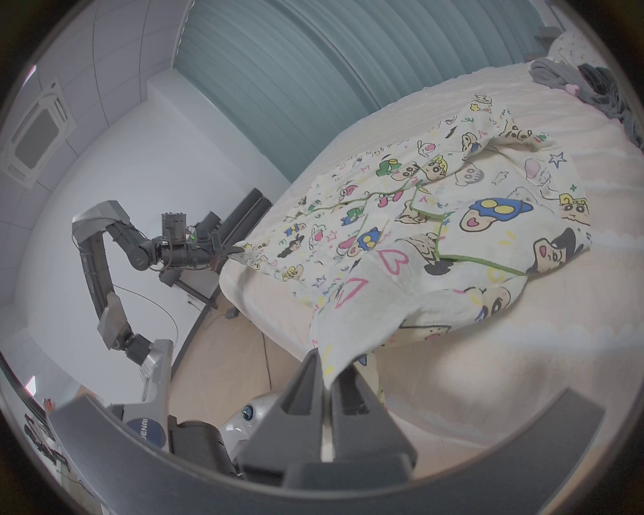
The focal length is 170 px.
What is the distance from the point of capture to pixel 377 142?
1.574ft

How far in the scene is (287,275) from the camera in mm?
293

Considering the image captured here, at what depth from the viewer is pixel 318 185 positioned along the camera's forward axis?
1.723 ft

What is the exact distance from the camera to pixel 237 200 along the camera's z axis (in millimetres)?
2135

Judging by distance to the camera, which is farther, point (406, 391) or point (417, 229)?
point (417, 229)

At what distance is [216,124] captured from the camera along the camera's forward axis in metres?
1.74

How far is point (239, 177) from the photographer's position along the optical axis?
2084 mm

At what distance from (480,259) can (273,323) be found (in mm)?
275

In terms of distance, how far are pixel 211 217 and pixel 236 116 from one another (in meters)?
1.36

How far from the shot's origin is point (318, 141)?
67.82 inches

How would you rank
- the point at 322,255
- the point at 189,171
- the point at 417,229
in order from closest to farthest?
the point at 417,229
the point at 322,255
the point at 189,171

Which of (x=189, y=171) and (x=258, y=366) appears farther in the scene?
(x=189, y=171)

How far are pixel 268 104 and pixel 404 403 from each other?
234.1cm

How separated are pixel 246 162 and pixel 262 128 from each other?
1.675ft

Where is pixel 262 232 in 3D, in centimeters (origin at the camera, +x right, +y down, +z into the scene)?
(-23.6, -10.0, 66.7)

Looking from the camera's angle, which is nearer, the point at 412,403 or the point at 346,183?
the point at 412,403

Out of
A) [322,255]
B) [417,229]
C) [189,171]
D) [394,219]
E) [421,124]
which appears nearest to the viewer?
[417,229]

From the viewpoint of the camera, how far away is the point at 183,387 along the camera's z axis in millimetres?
1229

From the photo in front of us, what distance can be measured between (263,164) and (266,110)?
78.5 centimetres

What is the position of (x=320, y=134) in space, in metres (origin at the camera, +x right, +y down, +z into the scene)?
(-0.008, -1.320, 1.622)

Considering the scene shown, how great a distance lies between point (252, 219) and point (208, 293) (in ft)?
3.85

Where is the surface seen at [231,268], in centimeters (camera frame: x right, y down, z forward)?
(-33.8, 3.9, 61.1)

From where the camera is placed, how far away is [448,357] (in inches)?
3.58
